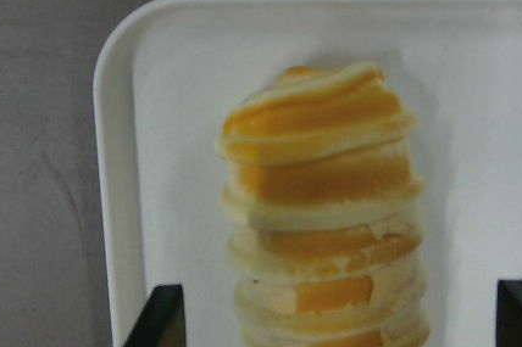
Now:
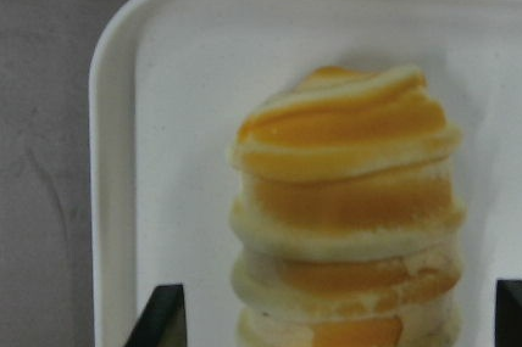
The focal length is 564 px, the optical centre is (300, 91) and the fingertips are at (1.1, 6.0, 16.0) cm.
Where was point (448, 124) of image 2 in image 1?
[402, 110]
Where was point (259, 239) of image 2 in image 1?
[245, 216]
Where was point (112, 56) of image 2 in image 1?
[112, 68]
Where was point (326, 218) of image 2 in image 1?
[301, 194]
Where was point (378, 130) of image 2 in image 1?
[341, 118]
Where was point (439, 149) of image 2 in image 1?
[395, 131]
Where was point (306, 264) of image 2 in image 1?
[286, 234]
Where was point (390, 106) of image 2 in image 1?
[351, 97]
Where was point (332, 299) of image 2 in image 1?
[310, 263]
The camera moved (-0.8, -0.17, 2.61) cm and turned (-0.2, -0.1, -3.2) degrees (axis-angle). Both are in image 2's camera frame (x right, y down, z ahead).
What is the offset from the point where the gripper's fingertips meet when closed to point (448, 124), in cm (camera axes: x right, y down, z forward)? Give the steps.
In image 1: (402, 110)
Lens distortion: small
Without the rotation = (402, 110) rotated by (0.2, 0.1, 3.2) degrees = (402, 114)
Shift in x = 402 - 448 = -46 px
Pixels from centre = 402 - 300 = 102 px
Depth = (focal length * move right - pixels from centre * move ahead) / shift = (564 * (-0.8) - 102 * 2.61) / (-46) = (-451.2 - 266.22) / (-46) = -717.42 / (-46) = 15.6 cm
Right of the camera = (x - centre x) * depth / focal length = (448 - 300) * 15.6 / 564 = 4.1 cm
Down from the camera = (y - centre y) * depth / focal length = (124 - 91) * 15.6 / 564 = 0.9 cm
From the fingertips = (right, down, depth) - fingertips = (4.1, 0.9, 15.6) - (1.1, 6.0, 16.0) = (3.0, -5.1, -0.4) cm
If I closed now, would that point be between the fingertips? no
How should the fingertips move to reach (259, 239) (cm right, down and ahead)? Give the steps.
In image 1: (245, 216)
Lens distortion: small
Without the rotation = (245, 216) rotated by (0.2, 0.1, 3.2) degrees = (239, 211)
Shift in y = 211 - 239 = -28 px
Pixels from centre = 211 - 91 = 120 px
Depth = (focal length * move down - pixels from centre * move ahead) / shift = (564 * (-0.17) - 120 * 2.61) / (-28) = (-95.88 - 313.2) / (-28) = -409.08 / (-28) = 14.6 cm
Right of the camera = (x - centre x) * depth / focal length = (259 - 300) * 14.6 / 564 = -1.1 cm
Down from the camera = (y - centre y) * depth / focal length = (239 - 91) * 14.6 / 564 = 3.8 cm
From the fingertips = (right, down, depth) - fingertips = (-1.1, 3.8, 14.6) - (1.1, 6.0, 16.0) = (-2.2, -2.2, -1.4) cm
If I closed now, would that point be between the fingertips? no
